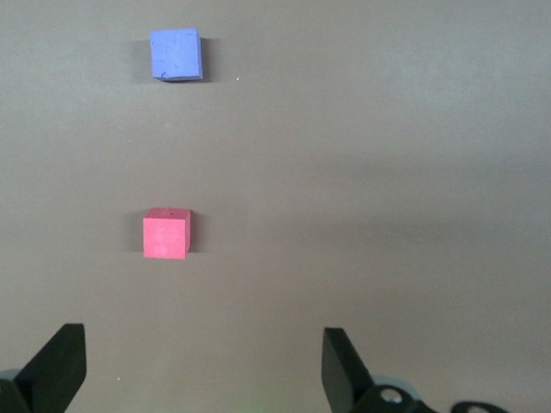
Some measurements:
Input: In reach or out of reach: with a 20 centimeters straight-line reach from the fingertips, is the pinkish-red block @ <165, 224> within reach?
Output: No
Input: Looking at this photo, which direction (right or left) should the gripper shift to avoid the purple-blue block @ <175, 48>?
Output: Right
Input: On the screen, which way vertically is the pinkish-red block @ <165, 224> from the purple-blue block @ <175, 48>? Up or down?
Output: Down
